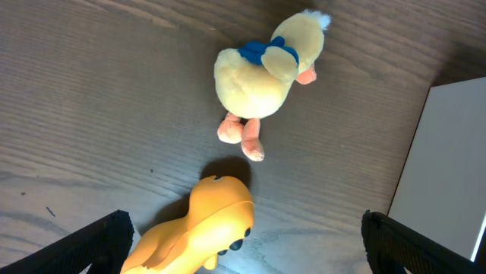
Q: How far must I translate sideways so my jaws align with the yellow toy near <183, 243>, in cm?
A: left 5.1
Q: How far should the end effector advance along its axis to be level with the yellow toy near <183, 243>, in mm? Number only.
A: 75
